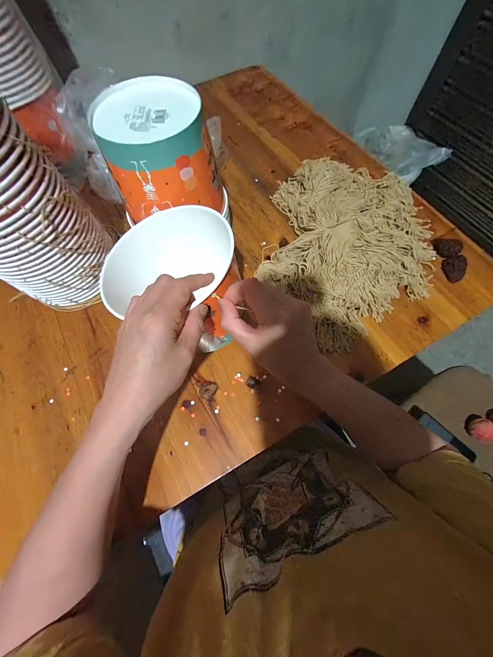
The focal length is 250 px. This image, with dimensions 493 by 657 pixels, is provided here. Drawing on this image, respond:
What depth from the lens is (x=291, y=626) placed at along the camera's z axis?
16.1 centimetres

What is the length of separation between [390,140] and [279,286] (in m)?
0.991

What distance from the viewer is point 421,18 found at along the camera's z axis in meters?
0.943

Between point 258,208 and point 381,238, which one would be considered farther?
point 258,208

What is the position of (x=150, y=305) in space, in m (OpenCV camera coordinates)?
(-0.081, -0.020, 0.206)

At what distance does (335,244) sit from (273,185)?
0.220m

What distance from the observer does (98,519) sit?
0.205 m

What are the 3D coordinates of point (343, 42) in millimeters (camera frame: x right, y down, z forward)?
(350, -1031, 882)

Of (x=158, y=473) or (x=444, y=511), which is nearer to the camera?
(x=444, y=511)

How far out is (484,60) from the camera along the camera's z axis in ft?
2.840

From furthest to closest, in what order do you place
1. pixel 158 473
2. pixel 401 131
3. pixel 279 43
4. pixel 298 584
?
pixel 401 131, pixel 279 43, pixel 158 473, pixel 298 584

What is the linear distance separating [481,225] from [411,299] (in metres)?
1.201

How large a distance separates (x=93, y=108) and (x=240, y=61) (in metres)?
0.633

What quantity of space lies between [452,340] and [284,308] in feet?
3.898

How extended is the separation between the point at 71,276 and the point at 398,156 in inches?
48.05

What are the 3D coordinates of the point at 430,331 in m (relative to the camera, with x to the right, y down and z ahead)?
(0.287, 0.005, 0.384)

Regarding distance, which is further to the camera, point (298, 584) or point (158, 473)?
point (158, 473)

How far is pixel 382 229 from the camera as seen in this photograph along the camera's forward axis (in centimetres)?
39.6

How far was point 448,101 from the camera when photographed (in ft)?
3.397

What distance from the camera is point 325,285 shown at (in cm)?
38.3

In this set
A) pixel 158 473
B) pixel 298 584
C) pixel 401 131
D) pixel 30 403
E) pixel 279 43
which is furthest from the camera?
pixel 401 131

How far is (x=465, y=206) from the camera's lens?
1176 millimetres

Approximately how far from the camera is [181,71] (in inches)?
24.58
